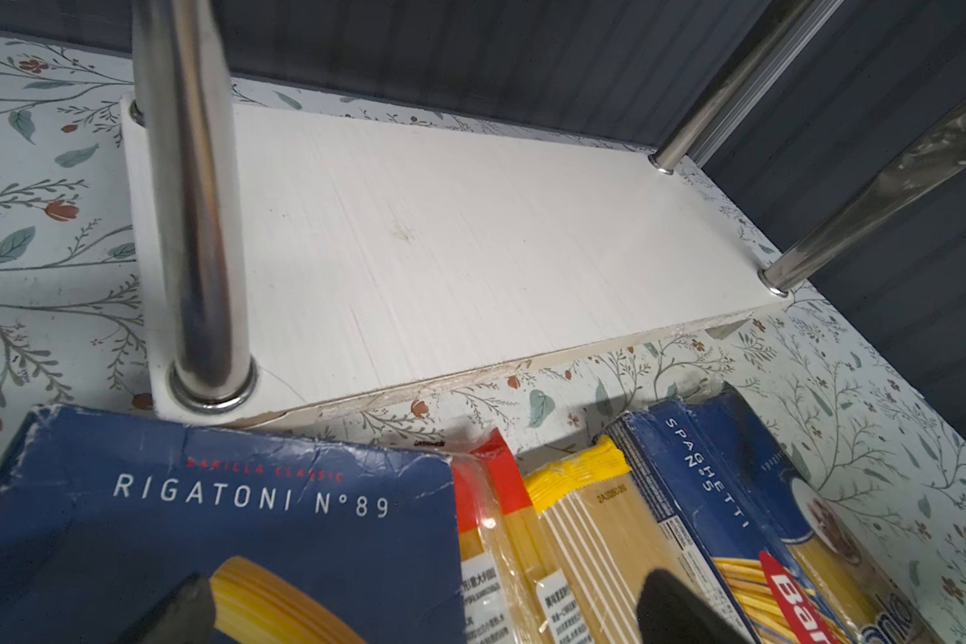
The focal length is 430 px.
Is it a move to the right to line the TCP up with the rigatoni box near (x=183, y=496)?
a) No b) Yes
a
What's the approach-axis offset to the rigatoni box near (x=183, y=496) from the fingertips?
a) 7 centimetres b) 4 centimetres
b
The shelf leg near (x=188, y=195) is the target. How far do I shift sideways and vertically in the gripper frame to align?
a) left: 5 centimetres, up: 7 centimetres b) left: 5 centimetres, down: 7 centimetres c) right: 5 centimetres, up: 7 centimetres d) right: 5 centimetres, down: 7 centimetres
a
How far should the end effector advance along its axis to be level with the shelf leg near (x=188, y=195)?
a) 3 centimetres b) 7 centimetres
a
